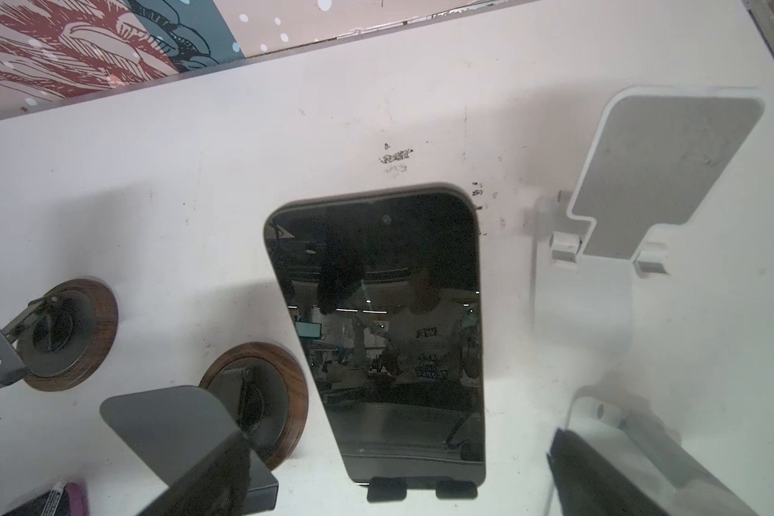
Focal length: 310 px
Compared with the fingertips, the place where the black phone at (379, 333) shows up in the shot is higher.
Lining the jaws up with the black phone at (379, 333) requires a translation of 0.8 cm to the left and 1.5 cm up.
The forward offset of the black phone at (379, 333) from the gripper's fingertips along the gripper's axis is 3.2 cm.
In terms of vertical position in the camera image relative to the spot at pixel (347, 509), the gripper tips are further up.
